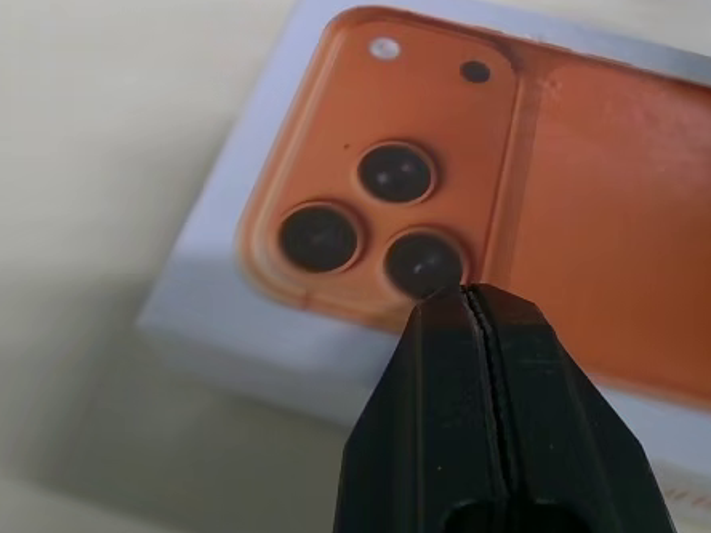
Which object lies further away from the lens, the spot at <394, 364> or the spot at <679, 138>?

The spot at <679, 138>.

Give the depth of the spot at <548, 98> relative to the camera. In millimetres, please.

125 millimetres.

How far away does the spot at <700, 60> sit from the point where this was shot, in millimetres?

133 millimetres.

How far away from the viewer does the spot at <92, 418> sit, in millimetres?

126 millimetres.

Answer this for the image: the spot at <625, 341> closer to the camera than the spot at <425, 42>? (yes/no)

Yes.

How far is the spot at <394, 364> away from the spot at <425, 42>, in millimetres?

83 millimetres.

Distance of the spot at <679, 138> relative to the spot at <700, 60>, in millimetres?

27 millimetres.

